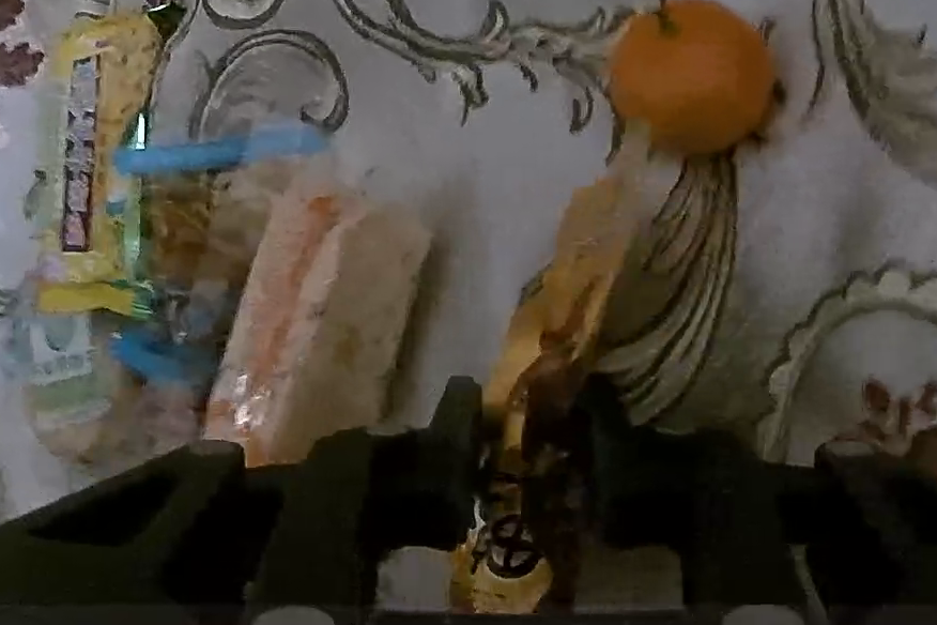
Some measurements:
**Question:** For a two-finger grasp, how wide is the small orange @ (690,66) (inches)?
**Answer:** Approximately 1.5 in

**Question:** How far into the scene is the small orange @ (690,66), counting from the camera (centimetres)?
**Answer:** Approximately 16.5 cm

